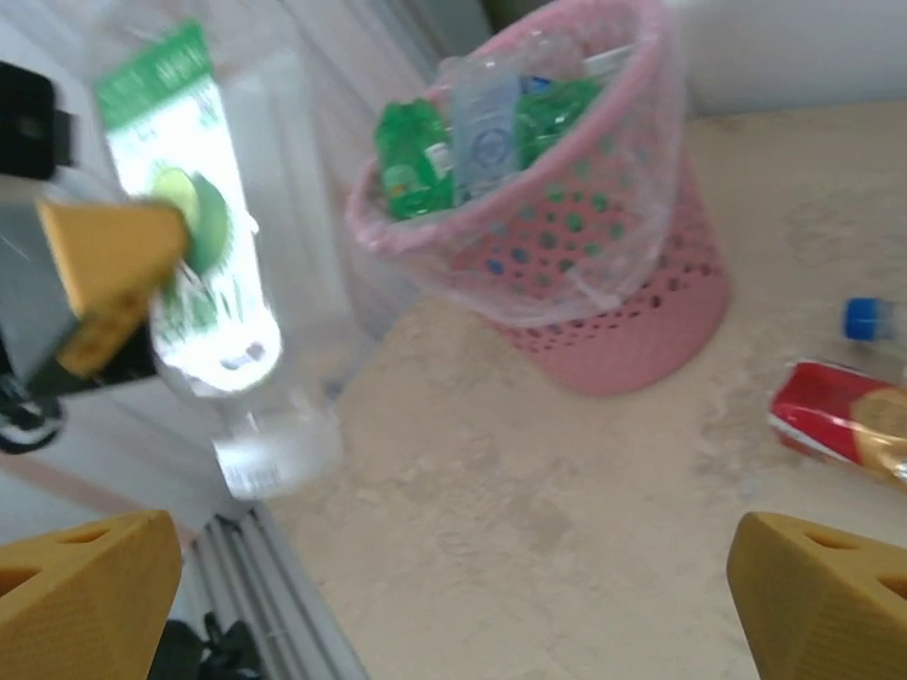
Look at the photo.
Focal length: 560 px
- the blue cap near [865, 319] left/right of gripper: right
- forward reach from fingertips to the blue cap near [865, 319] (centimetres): 27.9
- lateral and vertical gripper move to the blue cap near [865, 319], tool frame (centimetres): 28.1 right, then 8.8 down
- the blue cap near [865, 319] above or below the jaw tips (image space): above
